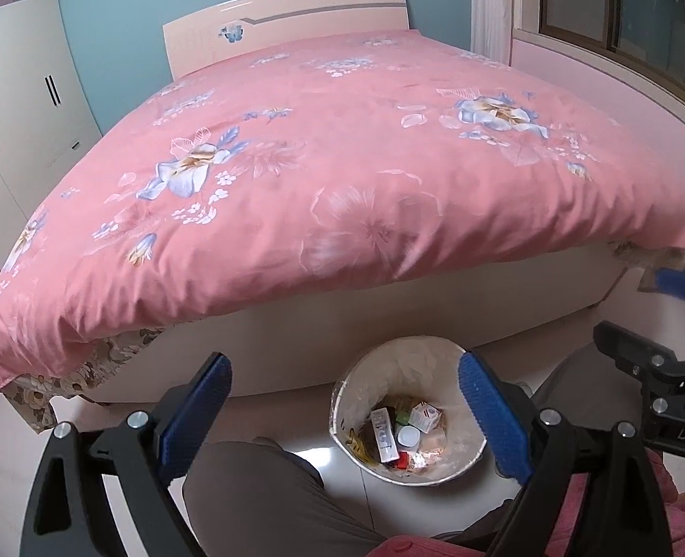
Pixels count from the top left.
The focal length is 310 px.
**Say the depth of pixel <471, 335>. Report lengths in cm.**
Around 67.1 cm

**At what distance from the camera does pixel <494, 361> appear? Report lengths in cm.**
Around 70.6 cm

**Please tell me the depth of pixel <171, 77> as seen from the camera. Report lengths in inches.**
Around 65.9 in

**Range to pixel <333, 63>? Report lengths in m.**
Around 0.953 m

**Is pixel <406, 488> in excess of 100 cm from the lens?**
No

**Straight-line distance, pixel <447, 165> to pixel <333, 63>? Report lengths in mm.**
Around 937 mm

